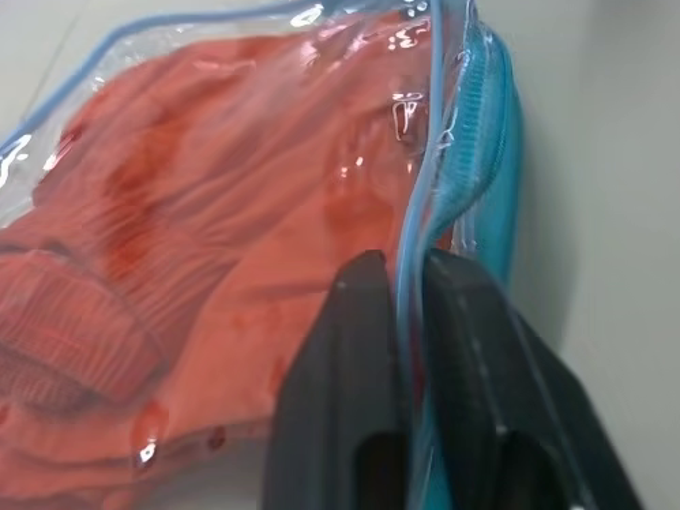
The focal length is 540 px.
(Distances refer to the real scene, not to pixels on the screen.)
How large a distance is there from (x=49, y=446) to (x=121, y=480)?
2.7cm

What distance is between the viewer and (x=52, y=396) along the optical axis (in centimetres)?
14.9

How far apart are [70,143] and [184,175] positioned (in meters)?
0.056

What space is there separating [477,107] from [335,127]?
0.153 ft

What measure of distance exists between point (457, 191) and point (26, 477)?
5.40 inches

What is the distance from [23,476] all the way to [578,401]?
148 millimetres

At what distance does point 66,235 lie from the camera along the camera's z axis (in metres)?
0.165

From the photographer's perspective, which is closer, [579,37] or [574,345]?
[574,345]

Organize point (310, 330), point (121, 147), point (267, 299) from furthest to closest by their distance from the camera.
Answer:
point (121, 147)
point (267, 299)
point (310, 330)

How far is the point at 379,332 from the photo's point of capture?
67 millimetres

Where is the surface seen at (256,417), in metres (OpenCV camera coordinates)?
(-0.018, 0.034, 0.114)

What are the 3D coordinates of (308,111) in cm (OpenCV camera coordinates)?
(-1.0, -4.4, 16.5)

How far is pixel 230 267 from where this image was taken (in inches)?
5.59

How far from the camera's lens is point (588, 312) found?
13.4 centimetres

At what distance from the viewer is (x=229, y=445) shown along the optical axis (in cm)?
12.2

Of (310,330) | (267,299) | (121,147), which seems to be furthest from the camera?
(121,147)

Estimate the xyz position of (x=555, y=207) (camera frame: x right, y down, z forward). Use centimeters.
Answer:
(6.1, -1.3, 15.3)

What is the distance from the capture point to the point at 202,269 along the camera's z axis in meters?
0.147

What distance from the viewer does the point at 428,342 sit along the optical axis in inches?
3.07

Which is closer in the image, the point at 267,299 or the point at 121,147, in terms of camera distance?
the point at 267,299

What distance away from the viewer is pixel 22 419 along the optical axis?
152 mm

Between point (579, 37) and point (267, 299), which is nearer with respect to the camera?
point (267, 299)

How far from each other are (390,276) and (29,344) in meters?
0.118
